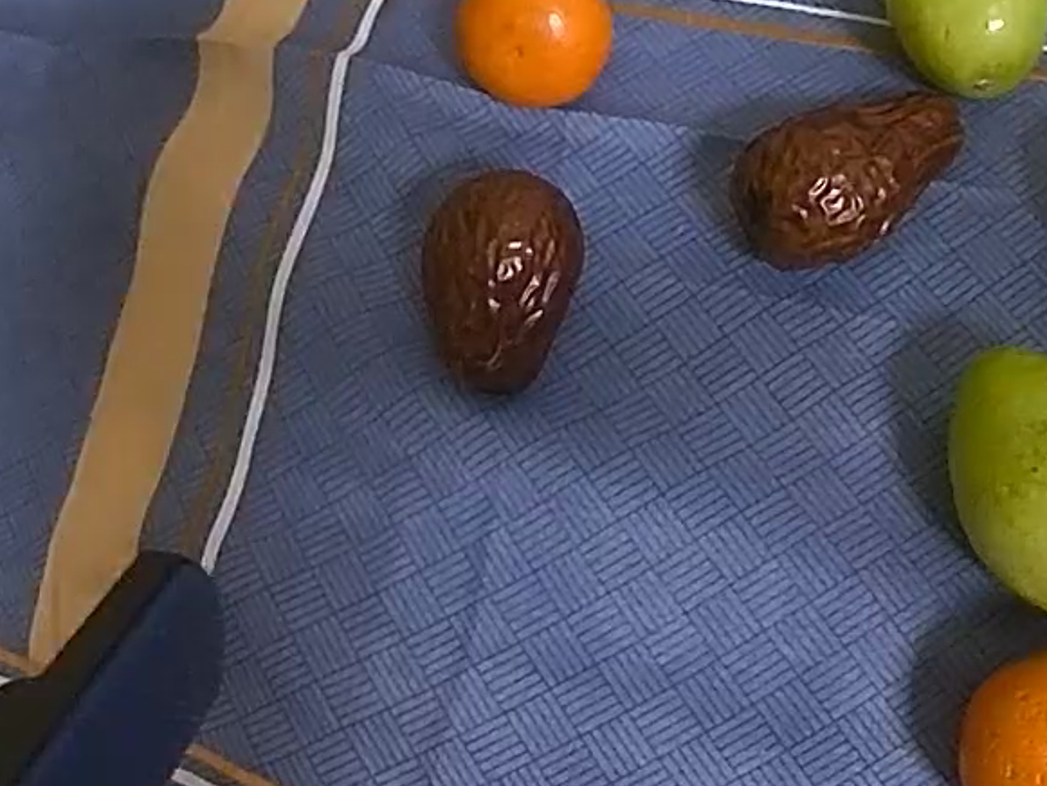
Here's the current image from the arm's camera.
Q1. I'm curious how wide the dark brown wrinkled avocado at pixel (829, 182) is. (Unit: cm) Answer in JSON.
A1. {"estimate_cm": 2.9}

